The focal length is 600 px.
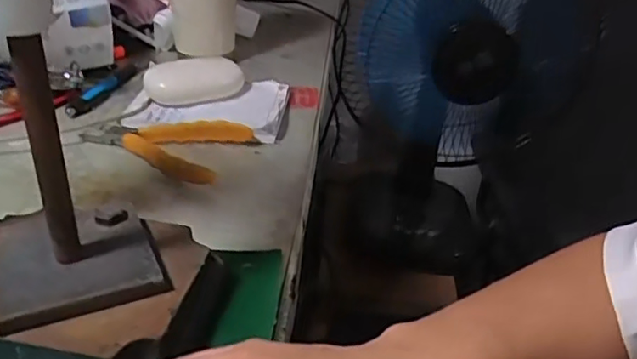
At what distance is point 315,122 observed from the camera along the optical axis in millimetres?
572

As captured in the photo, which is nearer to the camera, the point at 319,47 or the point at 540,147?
the point at 319,47

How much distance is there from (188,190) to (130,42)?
0.305m

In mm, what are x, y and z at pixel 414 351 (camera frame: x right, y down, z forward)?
(44, 79, 272)

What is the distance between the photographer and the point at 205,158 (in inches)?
19.76

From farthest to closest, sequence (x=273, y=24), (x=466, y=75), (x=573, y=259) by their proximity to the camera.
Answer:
(x=273, y=24) → (x=466, y=75) → (x=573, y=259)

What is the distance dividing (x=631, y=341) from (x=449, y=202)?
0.684m

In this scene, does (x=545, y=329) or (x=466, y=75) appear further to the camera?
(x=466, y=75)

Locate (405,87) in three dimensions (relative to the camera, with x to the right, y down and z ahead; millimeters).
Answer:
(109, -116, 748)

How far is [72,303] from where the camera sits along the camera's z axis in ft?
0.969

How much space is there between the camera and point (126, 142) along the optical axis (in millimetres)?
507

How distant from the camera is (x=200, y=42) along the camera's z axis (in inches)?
26.54

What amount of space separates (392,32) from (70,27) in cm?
37.4

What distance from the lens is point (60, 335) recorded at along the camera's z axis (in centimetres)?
28.8

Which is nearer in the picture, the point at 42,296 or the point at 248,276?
the point at 42,296

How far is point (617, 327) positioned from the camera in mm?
338

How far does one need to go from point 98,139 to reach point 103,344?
0.873ft

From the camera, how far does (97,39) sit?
602 mm

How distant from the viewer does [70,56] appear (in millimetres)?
600

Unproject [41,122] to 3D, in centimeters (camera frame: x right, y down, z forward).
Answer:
(-13.1, -2.7, 28.2)

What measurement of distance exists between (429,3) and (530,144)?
26.7 cm

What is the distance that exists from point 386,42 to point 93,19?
34.9 centimetres

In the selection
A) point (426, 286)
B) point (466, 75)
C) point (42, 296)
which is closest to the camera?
point (42, 296)
